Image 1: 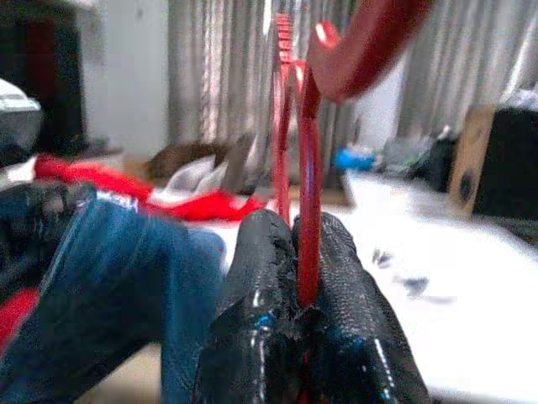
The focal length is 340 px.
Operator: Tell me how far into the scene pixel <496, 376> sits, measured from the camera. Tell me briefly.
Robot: Depth: 39.2 centimetres.
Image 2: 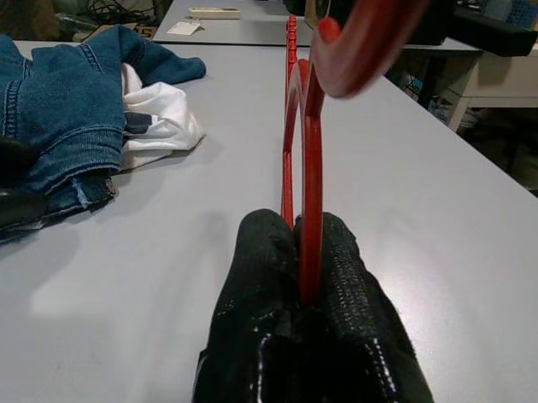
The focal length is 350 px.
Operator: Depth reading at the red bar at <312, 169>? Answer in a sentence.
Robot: That's 6.2 centimetres.
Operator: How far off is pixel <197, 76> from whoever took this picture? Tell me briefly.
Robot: 48.4 centimetres or so.
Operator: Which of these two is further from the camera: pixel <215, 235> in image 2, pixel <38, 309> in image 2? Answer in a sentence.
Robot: Pixel <215, 235> in image 2 is more distant.
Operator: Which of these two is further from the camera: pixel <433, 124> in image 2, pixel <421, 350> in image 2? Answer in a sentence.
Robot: Pixel <433, 124> in image 2 is farther.
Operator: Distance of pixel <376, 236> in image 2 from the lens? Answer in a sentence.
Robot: Pixel <376, 236> in image 2 sits about 24.1 centimetres away.
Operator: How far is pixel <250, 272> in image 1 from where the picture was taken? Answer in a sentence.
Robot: Pixel <250, 272> in image 1 sits about 6.3 centimetres away.
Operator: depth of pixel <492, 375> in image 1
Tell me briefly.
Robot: About 39.4 centimetres.
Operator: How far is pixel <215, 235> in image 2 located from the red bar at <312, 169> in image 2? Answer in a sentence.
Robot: It's about 17.8 centimetres.
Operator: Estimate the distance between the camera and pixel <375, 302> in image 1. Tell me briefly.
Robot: Roughly 6.0 centimetres.
